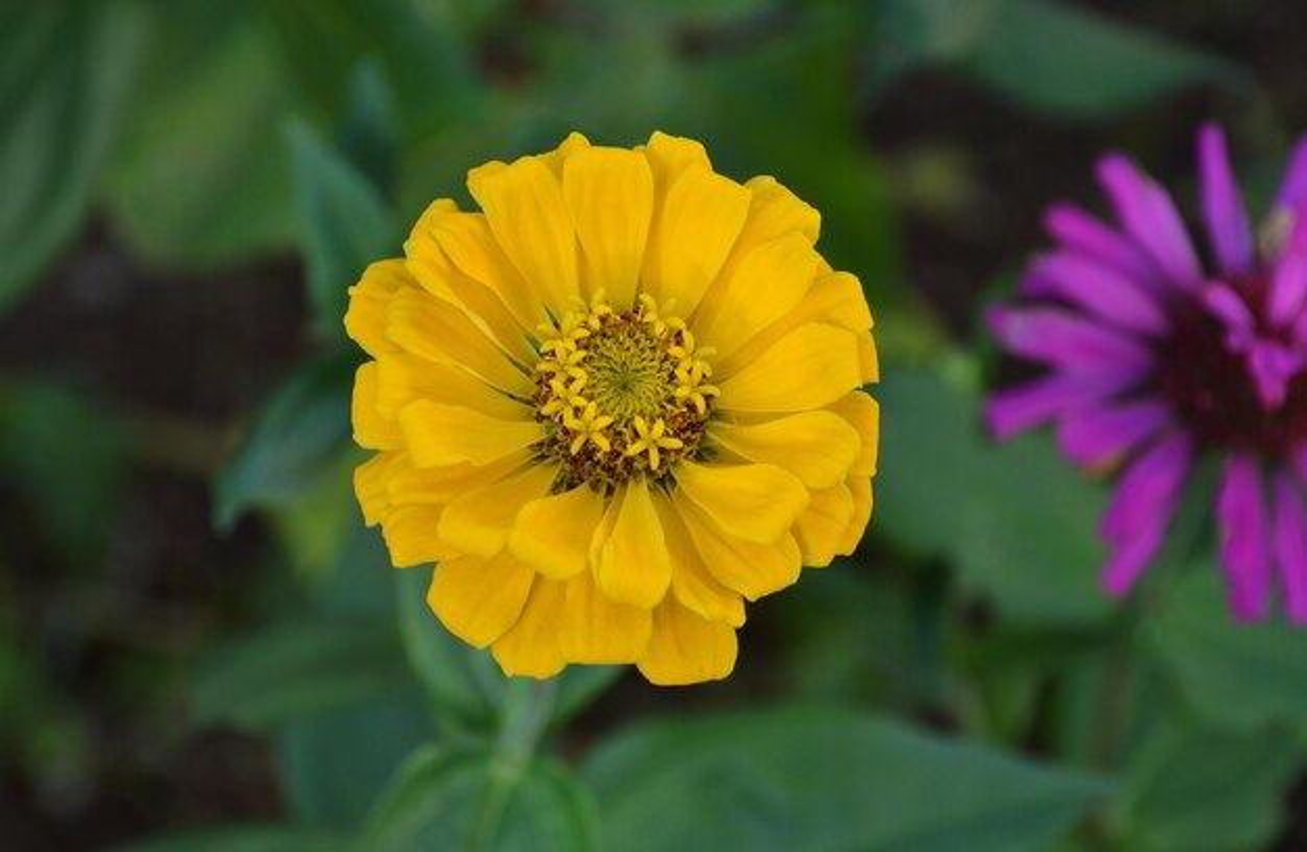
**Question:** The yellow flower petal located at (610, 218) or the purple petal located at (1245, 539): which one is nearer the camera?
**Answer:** The yellow flower petal.

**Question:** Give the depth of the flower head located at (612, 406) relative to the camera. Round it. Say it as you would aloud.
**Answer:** Thirteen inches.

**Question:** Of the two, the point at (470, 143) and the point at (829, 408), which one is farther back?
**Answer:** The point at (470, 143).

